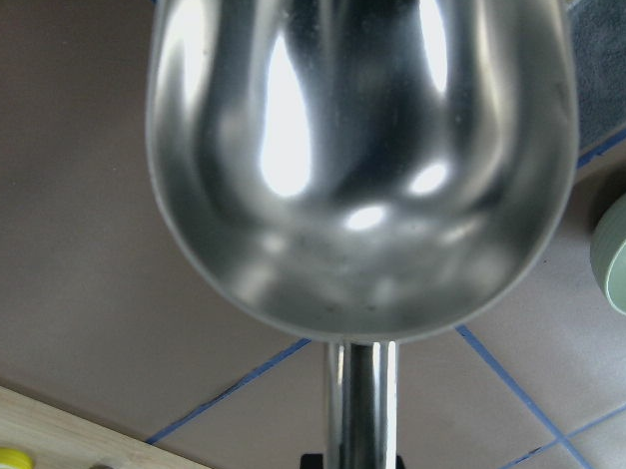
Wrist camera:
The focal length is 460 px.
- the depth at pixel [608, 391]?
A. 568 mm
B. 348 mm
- A
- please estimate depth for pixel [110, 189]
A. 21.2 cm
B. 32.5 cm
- B
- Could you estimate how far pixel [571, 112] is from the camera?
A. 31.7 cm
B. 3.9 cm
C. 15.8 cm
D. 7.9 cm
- C
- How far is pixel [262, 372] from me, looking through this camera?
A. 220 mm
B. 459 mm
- B
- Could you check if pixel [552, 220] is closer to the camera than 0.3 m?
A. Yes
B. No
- A
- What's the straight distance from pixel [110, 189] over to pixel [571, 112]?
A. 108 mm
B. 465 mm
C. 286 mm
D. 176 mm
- C
